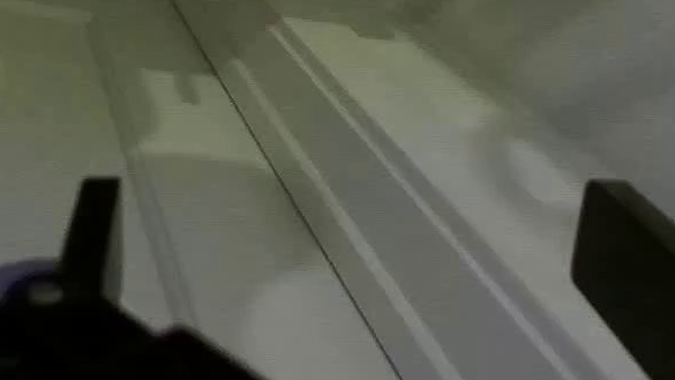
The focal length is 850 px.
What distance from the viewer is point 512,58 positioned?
2.823 feet

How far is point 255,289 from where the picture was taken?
0.571 m

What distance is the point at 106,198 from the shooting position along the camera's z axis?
144 mm

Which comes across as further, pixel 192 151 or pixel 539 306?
pixel 192 151

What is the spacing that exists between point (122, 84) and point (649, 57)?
0.455m

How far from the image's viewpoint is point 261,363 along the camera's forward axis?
50.4 cm

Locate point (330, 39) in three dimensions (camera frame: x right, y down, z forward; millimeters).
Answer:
(-7, -140, 793)

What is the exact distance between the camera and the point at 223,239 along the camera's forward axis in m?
0.609

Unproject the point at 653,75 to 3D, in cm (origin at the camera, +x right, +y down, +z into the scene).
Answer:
(24.7, -9.3, 72.2)

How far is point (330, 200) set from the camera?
2.105 ft

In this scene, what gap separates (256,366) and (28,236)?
0.590 feet

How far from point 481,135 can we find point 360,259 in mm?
171

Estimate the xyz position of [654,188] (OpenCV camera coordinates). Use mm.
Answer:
(238, -3, 702)

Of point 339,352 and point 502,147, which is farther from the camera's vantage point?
point 502,147

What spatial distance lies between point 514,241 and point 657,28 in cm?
29.1

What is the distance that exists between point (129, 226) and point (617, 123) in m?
0.411

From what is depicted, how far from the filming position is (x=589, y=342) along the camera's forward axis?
1.475 ft

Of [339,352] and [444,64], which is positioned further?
[444,64]

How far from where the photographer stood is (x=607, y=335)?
0.462 m

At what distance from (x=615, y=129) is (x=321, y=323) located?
0.327 m

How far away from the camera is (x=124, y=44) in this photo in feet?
2.917

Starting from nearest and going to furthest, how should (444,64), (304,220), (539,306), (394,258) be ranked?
(539,306)
(394,258)
(304,220)
(444,64)

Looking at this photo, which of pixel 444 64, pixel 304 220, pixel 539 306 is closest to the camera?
pixel 539 306
